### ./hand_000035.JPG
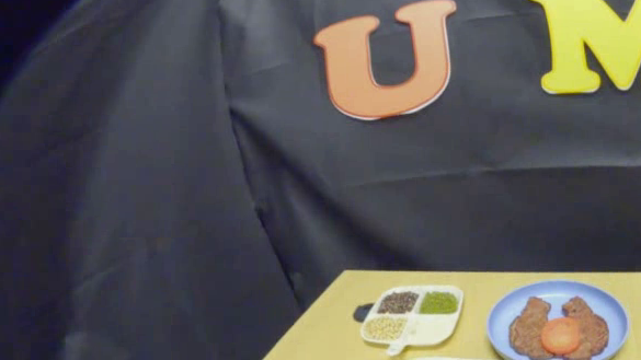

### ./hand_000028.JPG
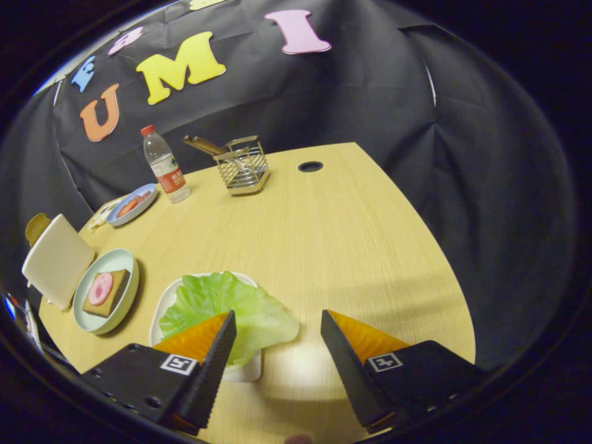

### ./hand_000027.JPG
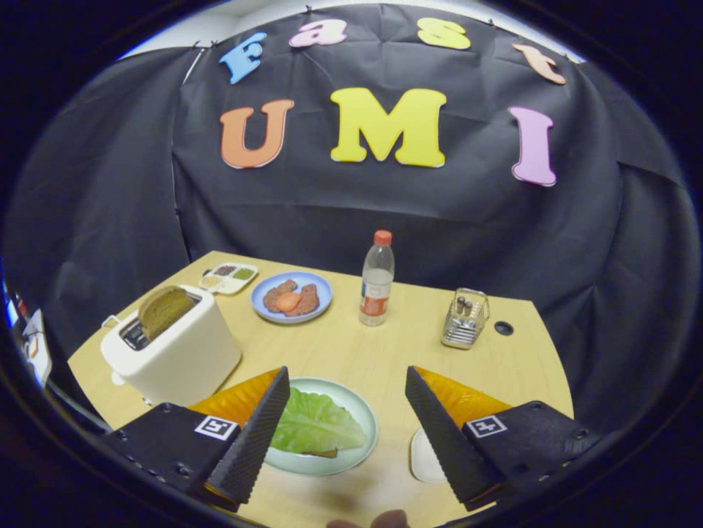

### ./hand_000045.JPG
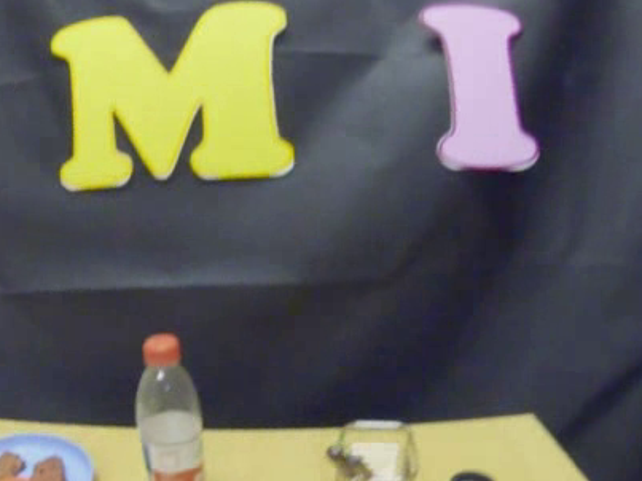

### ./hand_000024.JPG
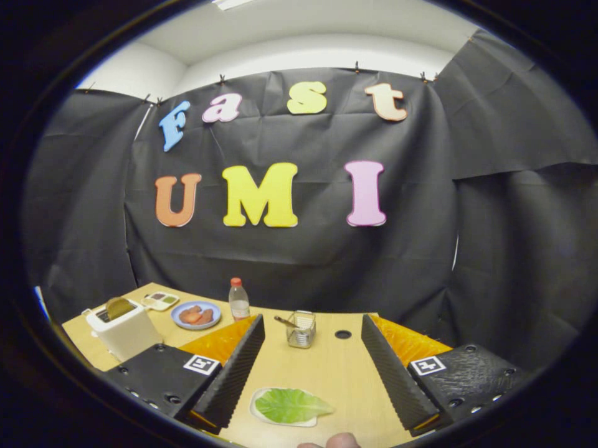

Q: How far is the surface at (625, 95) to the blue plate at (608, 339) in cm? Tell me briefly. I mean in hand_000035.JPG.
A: Roughly 53.7 centimetres.
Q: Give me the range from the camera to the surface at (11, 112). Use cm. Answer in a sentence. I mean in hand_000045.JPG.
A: Its depth is about 69.9 centimetres.
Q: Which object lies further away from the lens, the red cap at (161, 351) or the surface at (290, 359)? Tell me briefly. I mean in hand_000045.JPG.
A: Looks like the surface at (290, 359).
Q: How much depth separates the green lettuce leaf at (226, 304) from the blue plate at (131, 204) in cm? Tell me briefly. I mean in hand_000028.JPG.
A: Estimated 28.1 centimetres.
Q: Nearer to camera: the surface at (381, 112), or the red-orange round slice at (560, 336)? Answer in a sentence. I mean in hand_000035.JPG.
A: It's the red-orange round slice at (560, 336).
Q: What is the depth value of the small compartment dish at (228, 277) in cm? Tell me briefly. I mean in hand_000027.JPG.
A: Close to 65.3 centimetres.
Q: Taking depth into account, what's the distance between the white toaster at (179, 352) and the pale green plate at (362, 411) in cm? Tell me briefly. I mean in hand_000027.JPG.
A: Roughly 28.8 centimetres in a straight line.
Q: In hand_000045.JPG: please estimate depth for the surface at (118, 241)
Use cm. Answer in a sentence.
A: The camera is 74.7 centimetres from the surface at (118, 241).
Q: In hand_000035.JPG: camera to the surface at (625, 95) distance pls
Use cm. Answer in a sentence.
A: I'd estimate 48.5 centimetres.
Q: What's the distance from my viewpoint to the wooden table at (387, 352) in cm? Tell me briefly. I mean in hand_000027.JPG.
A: Depth: 44.0 centimetres.
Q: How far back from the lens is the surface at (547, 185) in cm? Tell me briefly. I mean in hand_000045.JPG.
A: Around 77.6 centimetres.
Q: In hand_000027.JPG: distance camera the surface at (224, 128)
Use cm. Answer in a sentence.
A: The surface at (224, 128) sits about 67.8 centimetres away.
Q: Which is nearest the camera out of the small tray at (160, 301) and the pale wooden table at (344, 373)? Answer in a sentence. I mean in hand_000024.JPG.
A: That would be the pale wooden table.
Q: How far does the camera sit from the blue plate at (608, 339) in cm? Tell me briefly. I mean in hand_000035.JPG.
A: Roughly 29.3 centimetres.
